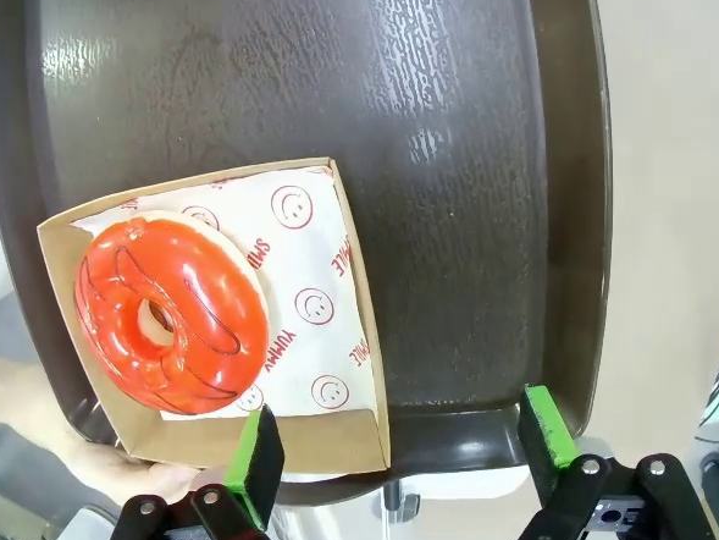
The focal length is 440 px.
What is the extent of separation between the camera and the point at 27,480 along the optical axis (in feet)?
7.470

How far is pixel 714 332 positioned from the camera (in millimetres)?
388

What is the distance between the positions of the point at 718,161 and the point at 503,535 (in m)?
0.545

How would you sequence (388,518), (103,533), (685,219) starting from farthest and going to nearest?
(103,533) > (388,518) > (685,219)

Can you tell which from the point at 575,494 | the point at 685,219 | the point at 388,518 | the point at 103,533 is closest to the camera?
the point at 575,494

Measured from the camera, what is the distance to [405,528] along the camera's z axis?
0.539 meters

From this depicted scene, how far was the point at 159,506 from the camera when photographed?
87 mm

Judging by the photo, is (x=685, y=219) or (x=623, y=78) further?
(x=685, y=219)

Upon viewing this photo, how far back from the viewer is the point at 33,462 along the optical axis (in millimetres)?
2156

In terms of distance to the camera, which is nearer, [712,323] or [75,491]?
[712,323]

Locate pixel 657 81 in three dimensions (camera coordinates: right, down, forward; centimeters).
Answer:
(27.8, -17.8, 32.1)

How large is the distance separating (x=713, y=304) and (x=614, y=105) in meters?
0.250

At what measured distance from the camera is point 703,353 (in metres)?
0.398

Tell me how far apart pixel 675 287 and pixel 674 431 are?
0.678 ft

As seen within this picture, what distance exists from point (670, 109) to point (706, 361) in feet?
0.957

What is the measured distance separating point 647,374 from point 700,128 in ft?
0.891

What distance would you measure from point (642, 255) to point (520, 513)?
36.9 centimetres

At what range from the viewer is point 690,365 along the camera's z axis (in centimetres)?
40.5

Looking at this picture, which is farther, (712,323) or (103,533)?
(103,533)

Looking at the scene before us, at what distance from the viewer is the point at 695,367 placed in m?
0.405

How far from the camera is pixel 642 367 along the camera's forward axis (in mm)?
415

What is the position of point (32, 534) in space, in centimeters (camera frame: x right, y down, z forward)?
(-284.0, 227.4, 255.4)

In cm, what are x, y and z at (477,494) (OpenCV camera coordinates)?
(14.4, 27.0, 47.6)
